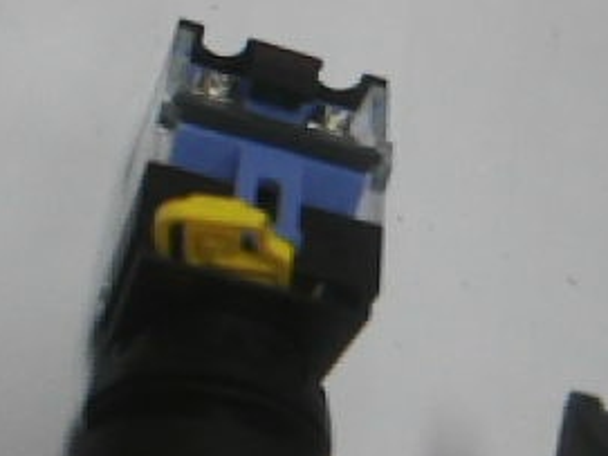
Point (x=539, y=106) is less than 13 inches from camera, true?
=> Yes.
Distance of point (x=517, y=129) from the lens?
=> Approximately 7.9 inches.
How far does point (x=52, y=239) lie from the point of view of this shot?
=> Approximately 6.2 inches.
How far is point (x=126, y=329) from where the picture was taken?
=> Approximately 4.7 inches.
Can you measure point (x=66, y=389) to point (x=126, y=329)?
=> Approximately 1.2 inches.
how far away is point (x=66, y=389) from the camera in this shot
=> Approximately 5.7 inches.
